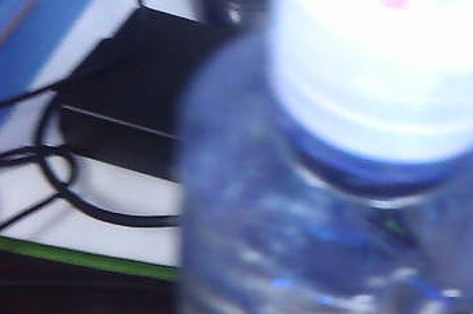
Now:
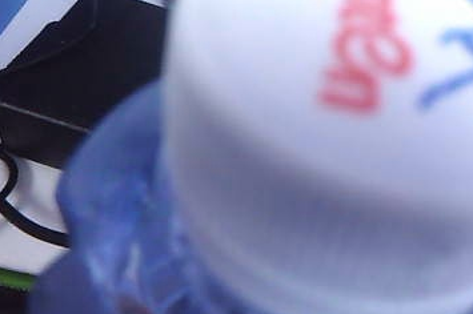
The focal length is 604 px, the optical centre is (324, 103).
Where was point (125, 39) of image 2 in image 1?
[168, 50]
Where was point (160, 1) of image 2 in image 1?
[197, 17]
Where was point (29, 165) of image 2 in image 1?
[88, 163]
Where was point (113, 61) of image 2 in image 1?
[159, 69]
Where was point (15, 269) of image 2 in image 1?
[81, 250]
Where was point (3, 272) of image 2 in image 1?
[70, 251]
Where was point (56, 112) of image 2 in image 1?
[112, 113]
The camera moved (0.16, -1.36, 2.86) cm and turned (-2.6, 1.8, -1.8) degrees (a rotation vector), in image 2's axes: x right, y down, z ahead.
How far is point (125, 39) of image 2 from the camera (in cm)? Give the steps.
Match in image 1: (168, 50)
Lens distortion: small
With the camera's turn undone = (168, 50) rotated by (2.6, -1.8, 1.8) degrees = (149, 16)
Parallax in x = 149 - 125 = 24 px
Pixels from centre = 149 - 324 = -175 px
Depth = (focal length * move right - pixels from centre * move ahead) / parallax = (604 * 0.16 - (-175) * 2.86) / 24 = (96.64 - (-500.5)) / 24 = 597.14 / 24 = 24.9 cm
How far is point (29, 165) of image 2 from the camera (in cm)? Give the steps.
Match in image 1: (88, 163)
Lens distortion: small
With the camera's turn undone = (88, 163) rotated by (2.6, -1.8, 1.8) degrees = (65, 128)
Parallax in y = 128 - 165 = -37 px
Pixels from centre = 128 - 103 = 25 px
Depth = (focal length * move down - pixels from centre * move ahead) / parallax = (604 * (-1.36) - 25 * 2.86) / (-37) = (-821.44 - 71.5) / (-37) = -892.94 / (-37) = 24.1 cm
